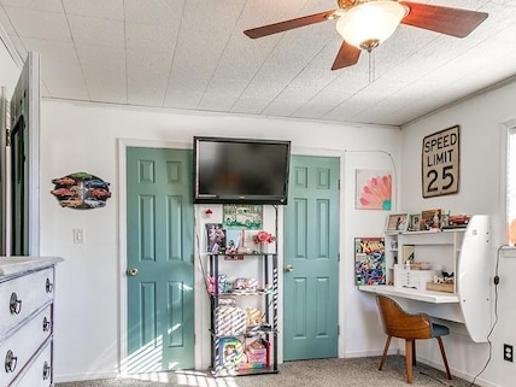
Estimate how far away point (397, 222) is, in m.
3.898
